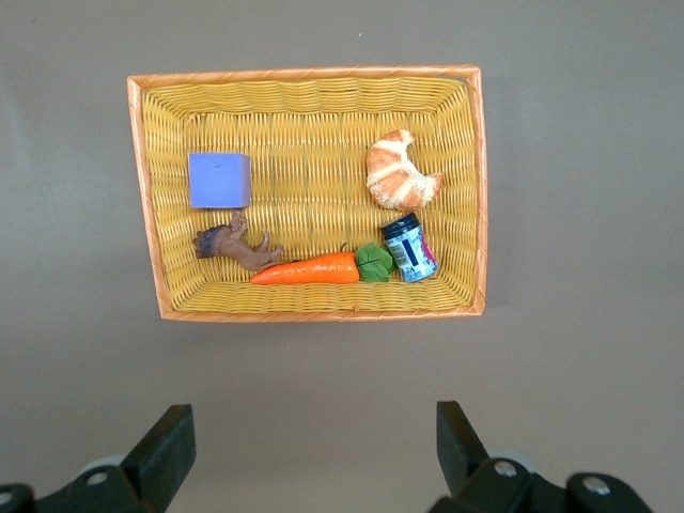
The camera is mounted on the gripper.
The width of the yellow tray near column 151, row 192 is 39 cm.
The distance from the brown toy animal near column 236, row 244 to the small can near column 408, row 246 is 21 cm.
Edge to edge, the purple cube near column 219, row 177 spans 7 cm.
The Euclidean distance from the croissant near column 401, row 172 to the yellow tray near column 151, row 192 measures 29 cm.
